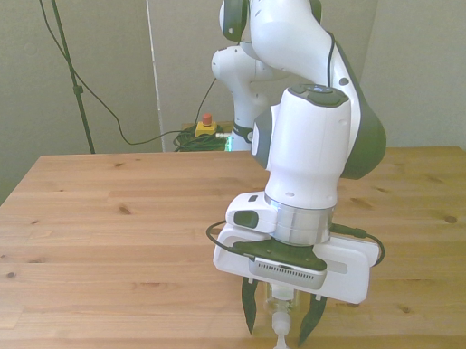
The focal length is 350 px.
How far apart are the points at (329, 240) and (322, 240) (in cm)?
1.9
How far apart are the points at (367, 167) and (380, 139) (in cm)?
4.0
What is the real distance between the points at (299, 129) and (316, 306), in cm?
24.2
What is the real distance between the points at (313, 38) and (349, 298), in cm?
38.9
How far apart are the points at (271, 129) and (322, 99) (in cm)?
8.1
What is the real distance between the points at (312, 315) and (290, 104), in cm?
28.2
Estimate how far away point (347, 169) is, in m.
0.48
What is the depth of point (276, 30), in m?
0.57
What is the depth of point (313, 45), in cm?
55.9
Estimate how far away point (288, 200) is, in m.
0.41
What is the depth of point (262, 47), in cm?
59.6
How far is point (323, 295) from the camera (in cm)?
45.9
